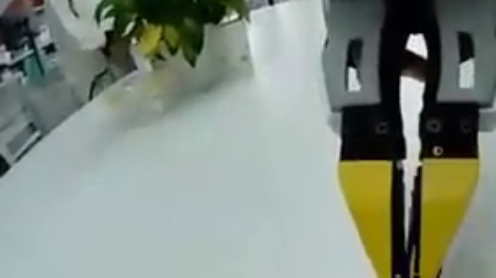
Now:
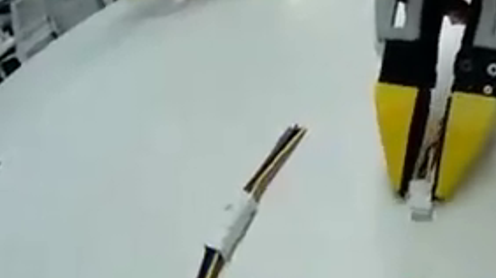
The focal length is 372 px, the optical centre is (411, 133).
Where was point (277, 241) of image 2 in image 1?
out of view
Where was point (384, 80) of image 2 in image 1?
moved
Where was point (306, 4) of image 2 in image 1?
[287, 120]
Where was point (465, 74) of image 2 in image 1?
moved
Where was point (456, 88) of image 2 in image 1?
moved
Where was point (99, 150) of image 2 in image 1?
out of view
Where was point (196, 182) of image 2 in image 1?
out of view
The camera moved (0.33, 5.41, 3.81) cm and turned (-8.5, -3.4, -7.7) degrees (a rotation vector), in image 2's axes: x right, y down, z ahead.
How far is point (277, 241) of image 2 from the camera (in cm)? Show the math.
In image 1: out of view, so can't triangulate
Depth by eye ≈ 15.2 cm
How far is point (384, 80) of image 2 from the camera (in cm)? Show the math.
In image 1: it moved, so can't triangulate
Depth by eye ≈ 16.9 cm
